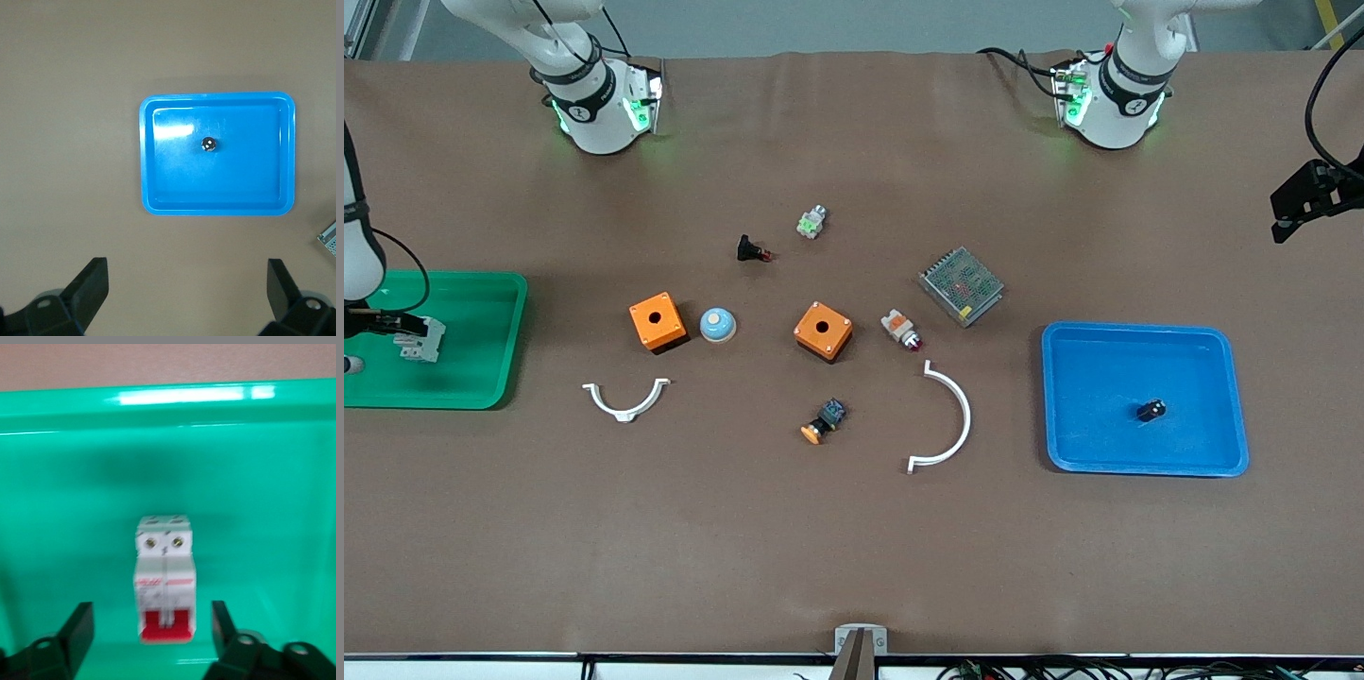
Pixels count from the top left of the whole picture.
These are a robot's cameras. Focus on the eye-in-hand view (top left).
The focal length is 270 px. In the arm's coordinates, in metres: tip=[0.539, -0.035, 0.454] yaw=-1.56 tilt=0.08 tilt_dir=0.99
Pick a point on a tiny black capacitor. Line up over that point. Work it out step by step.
Tiny black capacitor: pixel (208, 144)
Spot straight below the gripper: (213, 189)
Error right in the picture ~ -0.007 m
Error up in the picture ~ 0.099 m
Picture right, in the arm's axes = (cos(yaw), sin(yaw)) = (cos(-1.56), sin(-1.56)) = (0.011, -1.000)
Picture up, in the arm's axes = (-sin(yaw), cos(yaw)) = (1.000, 0.011)
Move = error right * picture right + error up * picture up = -0.007 * (0.011, -1.000) + 0.099 * (1.000, 0.011) = (0.099, 0.008) m
Goal = tip + move = (0.539, -0.035) + (0.099, 0.008) = (0.638, -0.027) m
Length of the move = sqrt(0.099**2 + 0.008**2) = 0.099 m
Lined up before moving (within 0.02 m)? 0.099 >= 0.02, so no
